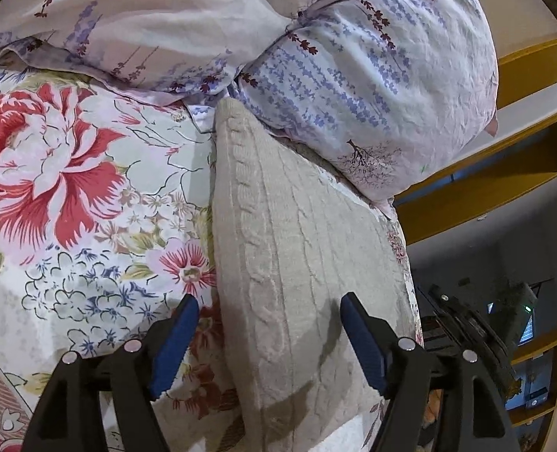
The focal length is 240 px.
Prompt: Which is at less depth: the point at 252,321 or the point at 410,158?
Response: point at 252,321

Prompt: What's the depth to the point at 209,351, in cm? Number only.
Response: 11.7

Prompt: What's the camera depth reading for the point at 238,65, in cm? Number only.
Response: 16.8

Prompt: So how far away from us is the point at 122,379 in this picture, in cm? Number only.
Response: 5.1

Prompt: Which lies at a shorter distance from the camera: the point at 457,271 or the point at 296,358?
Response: point at 296,358

